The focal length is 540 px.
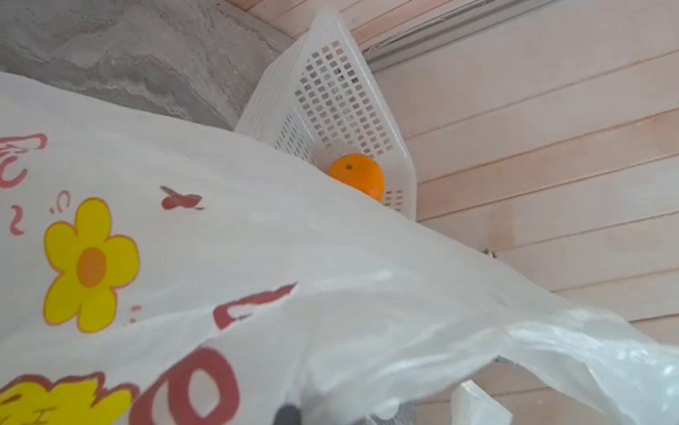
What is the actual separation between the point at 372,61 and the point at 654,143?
41.7 cm

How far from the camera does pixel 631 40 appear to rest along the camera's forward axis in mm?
743

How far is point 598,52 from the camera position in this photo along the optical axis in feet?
2.495

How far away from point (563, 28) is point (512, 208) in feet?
0.846

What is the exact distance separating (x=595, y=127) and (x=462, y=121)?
0.607 feet

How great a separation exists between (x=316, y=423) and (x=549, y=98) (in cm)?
78.4

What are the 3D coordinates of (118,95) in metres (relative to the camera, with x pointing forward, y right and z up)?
(0.423, -0.180, 0.090)

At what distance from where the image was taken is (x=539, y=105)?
795 millimetres

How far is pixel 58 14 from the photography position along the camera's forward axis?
382 millimetres

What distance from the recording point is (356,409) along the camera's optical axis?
12.8 centimetres

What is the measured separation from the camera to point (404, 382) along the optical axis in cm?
13.9

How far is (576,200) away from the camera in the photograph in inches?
30.81

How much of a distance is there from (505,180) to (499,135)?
0.208ft

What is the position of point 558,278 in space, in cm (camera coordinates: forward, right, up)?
(79.7, 30.4, -7.9)

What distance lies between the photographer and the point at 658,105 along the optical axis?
73.5 centimetres

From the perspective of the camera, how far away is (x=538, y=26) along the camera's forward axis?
789 mm

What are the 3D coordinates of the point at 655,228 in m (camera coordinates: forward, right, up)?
(0.746, 0.414, -0.013)
